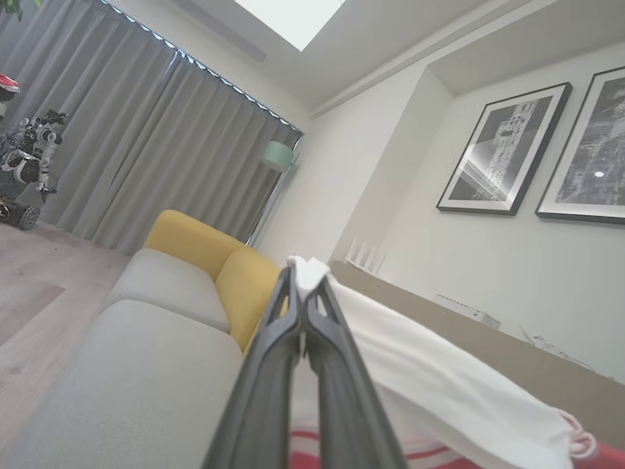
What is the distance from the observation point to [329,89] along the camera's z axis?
313.5 cm

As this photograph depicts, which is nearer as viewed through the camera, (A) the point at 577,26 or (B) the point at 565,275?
(B) the point at 565,275

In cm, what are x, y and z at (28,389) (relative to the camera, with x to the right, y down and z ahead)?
(-95.1, 51.7, 96.9)

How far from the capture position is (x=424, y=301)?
1120mm

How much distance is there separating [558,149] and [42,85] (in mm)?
3822

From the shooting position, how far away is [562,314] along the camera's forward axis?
38.90 inches

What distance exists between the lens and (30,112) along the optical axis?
270.6 centimetres

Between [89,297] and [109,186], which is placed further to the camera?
[109,186]

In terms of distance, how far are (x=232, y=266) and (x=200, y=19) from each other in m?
2.499

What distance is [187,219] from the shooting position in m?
2.600

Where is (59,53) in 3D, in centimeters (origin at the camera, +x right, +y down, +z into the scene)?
(-228.1, -164.5, 275.3)

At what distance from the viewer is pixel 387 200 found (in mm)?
1936

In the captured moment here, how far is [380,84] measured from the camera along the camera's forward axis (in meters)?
2.428

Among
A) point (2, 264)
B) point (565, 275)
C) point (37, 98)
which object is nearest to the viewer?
point (565, 275)

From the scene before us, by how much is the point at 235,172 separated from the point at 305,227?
4.980 ft

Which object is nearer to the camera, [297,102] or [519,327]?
[519,327]

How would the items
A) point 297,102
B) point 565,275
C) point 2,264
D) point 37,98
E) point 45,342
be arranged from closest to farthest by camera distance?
point 565,275 < point 45,342 < point 2,264 < point 37,98 < point 297,102

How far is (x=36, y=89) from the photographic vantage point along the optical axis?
270.9 cm

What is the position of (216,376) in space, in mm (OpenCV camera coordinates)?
(-297, 441, 953)

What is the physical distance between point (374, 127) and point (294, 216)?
3.077 ft

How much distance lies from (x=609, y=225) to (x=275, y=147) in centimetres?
255.3

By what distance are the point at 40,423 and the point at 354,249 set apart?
1.496m

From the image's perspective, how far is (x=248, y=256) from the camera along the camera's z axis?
224.8 cm
